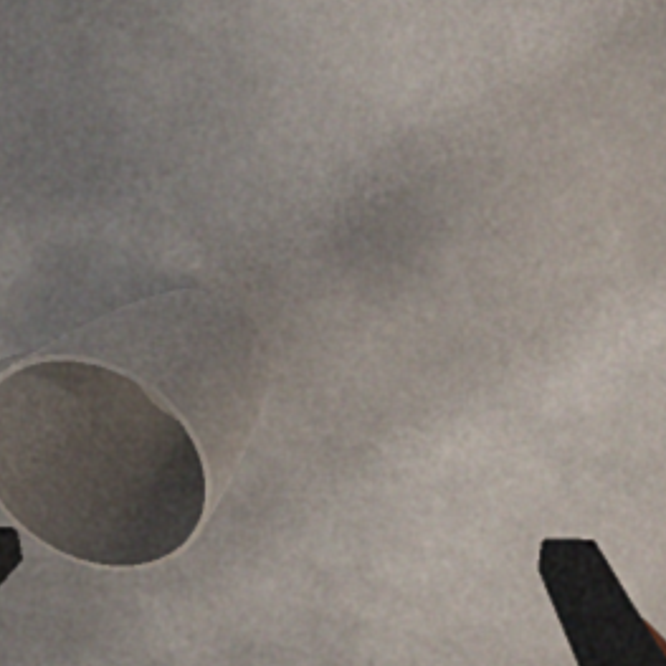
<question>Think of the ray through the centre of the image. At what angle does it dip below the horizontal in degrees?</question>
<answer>68</answer>
